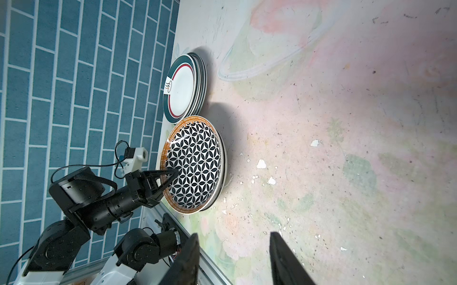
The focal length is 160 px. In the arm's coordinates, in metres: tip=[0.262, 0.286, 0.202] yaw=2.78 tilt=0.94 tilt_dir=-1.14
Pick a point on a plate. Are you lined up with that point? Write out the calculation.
Plate: pixel (192, 147)
Going straight down, the gripper lands at: (323, 199)
Offset right in the image ≈ -0.276 m
Offset up in the image ≈ 0.090 m
Image right, in the arm's axes = (cos(yaw), sin(yaw)) = (cos(2.78), sin(2.78)) = (-0.935, 0.354)
Image up, in the arm's axes = (-sin(yaw), cos(yaw)) = (-0.354, -0.935)
Move = offset right · image right + offset up · image up = -0.276 · (-0.935, 0.354) + 0.090 · (-0.354, -0.935) = (0.226, -0.182) m
New position = tip + move = (0.262, 0.286) + (0.226, -0.182) = (0.488, 0.104) m
Length of the move = √(0.226² + (-0.182)²) = 0.290 m
Lined up (within 0.02 m)? 0.290 ≥ 0.02, so no
